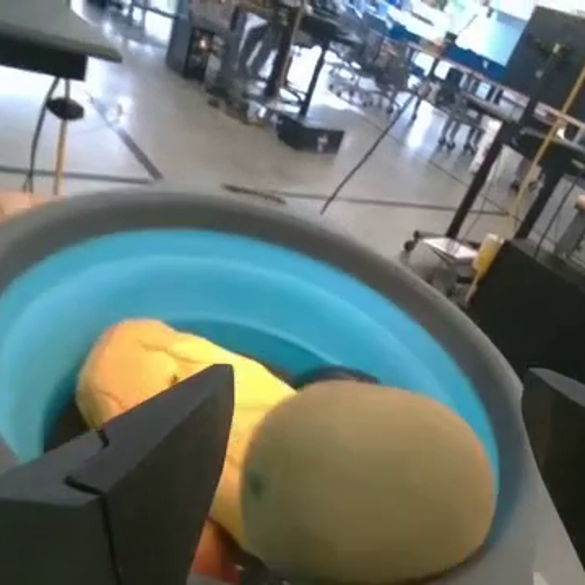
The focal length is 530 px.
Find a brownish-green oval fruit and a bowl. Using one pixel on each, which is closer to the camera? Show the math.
Brownish-green oval fruit: at (369, 486), depth: about 11.9 cm
Bowl: at (221, 265), depth: about 24.7 cm
Comparison: 11.9 < 24.7
Closer to the camera: brownish-green oval fruit
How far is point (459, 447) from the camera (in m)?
0.135
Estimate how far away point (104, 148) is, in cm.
287.8
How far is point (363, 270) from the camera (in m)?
0.262
